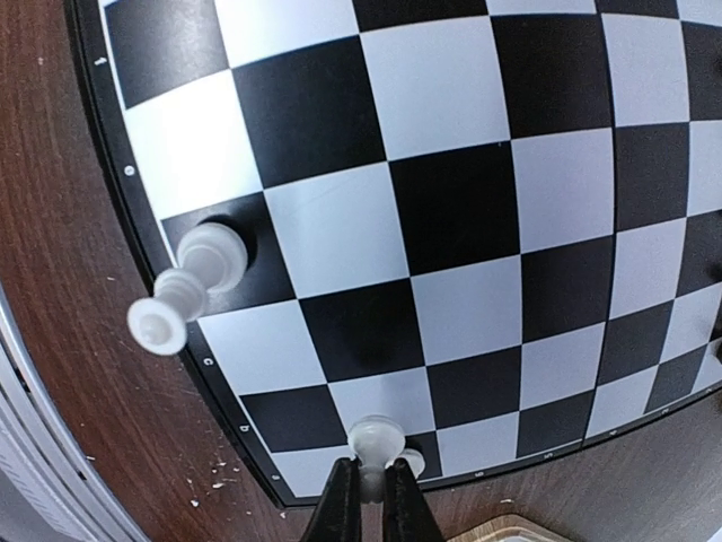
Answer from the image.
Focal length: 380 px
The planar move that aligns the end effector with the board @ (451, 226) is 2.0 cm right and 5.8 cm up.
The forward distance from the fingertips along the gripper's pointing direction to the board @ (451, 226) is 3.0 cm.
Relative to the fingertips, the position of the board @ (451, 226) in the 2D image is higher.
